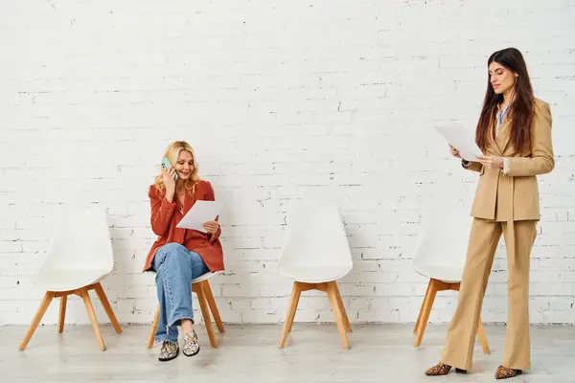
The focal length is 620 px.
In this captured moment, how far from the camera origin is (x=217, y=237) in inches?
139

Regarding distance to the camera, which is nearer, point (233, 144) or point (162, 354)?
point (162, 354)

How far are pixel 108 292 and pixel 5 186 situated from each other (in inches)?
37.3

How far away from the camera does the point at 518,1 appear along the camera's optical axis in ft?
12.3

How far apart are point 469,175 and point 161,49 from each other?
6.81 feet

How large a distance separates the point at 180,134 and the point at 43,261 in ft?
3.69

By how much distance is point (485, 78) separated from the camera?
3.77 metres

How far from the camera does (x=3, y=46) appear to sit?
3932mm

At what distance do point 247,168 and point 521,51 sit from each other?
5.97ft

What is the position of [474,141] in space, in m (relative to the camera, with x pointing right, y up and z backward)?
(0.84, 0.23, -2.78)

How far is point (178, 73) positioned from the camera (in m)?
3.89

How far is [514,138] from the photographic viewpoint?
2.76 m

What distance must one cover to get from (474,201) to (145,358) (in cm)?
186

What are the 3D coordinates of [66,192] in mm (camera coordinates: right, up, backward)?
(-1414, -9, -3963)

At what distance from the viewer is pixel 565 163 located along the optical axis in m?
3.79

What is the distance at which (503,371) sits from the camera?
2.87 m

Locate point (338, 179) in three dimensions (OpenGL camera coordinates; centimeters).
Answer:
(32, 8, -388)

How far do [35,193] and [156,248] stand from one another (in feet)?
3.48

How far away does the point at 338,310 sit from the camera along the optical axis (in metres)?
3.36

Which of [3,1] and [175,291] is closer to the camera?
[175,291]

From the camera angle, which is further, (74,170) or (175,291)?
(74,170)
